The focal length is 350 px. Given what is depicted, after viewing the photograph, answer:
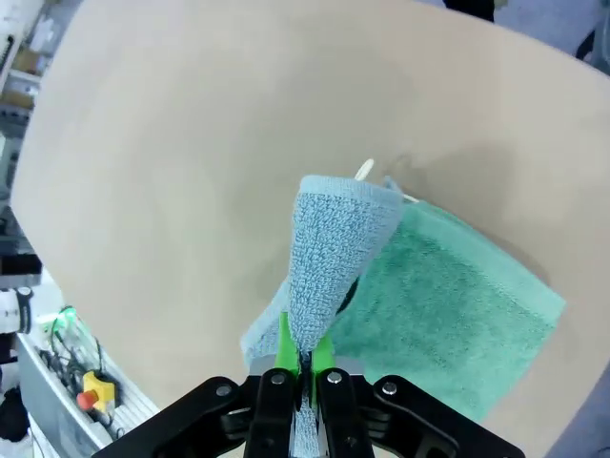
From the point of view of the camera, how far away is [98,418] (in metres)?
0.724

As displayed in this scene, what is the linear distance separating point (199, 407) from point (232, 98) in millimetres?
365

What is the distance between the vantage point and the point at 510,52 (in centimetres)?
25.6

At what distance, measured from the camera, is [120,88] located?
1.587 ft

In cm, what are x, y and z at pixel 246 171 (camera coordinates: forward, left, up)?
(36.7, 6.5, 7.0)

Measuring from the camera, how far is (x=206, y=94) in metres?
0.398

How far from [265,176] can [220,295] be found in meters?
0.140

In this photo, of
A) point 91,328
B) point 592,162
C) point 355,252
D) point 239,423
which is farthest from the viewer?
point 91,328

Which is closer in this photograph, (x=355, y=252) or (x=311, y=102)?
(x=355, y=252)

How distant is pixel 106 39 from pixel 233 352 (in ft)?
2.084

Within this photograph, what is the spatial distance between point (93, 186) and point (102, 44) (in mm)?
313

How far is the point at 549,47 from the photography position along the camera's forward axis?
24.0 centimetres

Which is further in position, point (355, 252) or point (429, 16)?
point (429, 16)

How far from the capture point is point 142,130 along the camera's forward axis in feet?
1.469

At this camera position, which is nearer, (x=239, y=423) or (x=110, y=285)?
(x=239, y=423)

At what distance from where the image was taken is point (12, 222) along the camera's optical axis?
5.523ft

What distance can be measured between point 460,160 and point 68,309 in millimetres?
939

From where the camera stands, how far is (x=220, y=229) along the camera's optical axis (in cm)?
37.9

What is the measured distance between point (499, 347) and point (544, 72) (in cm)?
25.3

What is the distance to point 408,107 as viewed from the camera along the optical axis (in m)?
0.298

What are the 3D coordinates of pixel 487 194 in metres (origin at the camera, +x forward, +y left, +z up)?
(0.268, -0.156, 0.036)

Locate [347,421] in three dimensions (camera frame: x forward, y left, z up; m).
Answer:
(0.082, -0.011, -0.049)

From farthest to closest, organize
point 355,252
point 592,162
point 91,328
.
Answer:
point 91,328 → point 592,162 → point 355,252
